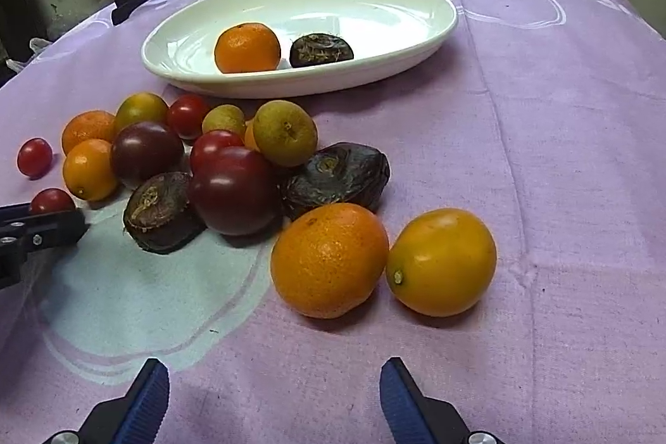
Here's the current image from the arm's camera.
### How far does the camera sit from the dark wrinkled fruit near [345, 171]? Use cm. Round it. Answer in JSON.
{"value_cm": 15}

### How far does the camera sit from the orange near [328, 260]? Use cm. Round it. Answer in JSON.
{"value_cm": 12}

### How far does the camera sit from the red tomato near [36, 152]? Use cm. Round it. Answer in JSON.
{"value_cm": 25}

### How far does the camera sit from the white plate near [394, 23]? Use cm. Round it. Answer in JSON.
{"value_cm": 27}

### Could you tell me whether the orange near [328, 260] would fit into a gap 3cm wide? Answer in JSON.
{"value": false}

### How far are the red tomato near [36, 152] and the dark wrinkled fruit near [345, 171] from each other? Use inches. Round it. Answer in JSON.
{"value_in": 9}

